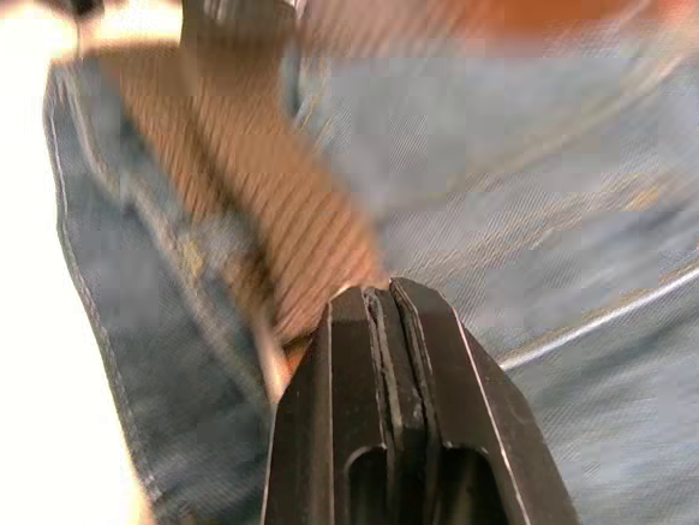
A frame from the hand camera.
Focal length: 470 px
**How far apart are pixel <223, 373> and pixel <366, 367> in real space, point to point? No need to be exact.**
Close to 4 inches.

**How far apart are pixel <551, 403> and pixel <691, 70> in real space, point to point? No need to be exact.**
Close to 7 inches.

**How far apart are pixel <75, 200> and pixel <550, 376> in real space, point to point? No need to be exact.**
Close to 7 inches.

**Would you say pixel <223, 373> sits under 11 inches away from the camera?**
Yes

